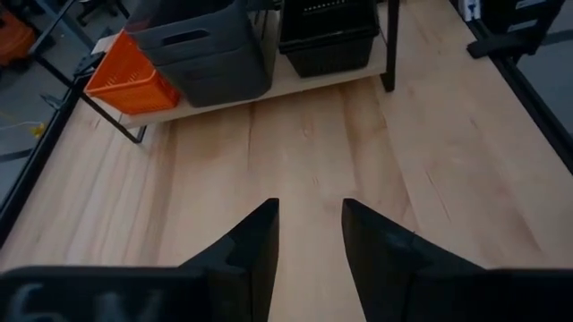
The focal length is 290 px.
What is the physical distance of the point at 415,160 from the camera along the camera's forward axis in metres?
0.33

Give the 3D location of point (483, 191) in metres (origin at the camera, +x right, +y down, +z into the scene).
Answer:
(0.200, 0.028, 0.294)

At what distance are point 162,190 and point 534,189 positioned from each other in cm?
43.8

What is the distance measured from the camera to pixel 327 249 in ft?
0.99

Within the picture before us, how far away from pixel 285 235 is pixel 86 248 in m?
0.28

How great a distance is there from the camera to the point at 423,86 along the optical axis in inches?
15.31

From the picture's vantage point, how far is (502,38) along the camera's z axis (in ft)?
1.27

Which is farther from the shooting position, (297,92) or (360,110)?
(297,92)

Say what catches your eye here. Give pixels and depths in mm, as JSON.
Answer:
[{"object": "shelf", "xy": [295, 85], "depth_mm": 387}]

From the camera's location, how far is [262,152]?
0.40m

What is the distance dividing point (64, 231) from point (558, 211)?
0.59m

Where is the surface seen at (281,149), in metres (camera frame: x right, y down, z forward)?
(-0.009, -0.020, 0.391)

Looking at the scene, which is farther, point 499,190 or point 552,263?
point 499,190

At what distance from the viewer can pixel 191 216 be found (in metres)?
0.37

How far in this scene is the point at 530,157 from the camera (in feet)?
0.99

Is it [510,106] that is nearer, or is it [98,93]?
[510,106]

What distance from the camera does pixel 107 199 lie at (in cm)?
42.5

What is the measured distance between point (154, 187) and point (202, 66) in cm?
19.0
